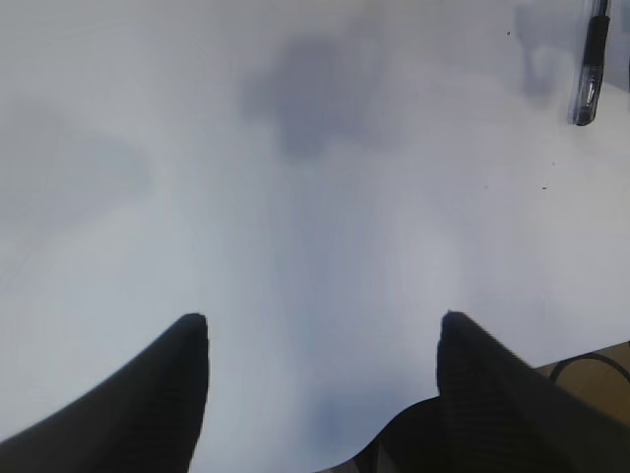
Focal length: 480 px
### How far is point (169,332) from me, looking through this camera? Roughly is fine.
4in

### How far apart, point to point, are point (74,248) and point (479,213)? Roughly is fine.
9in

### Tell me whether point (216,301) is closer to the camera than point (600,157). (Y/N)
Y

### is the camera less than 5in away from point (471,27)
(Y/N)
N

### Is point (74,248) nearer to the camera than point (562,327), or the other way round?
point (74,248)

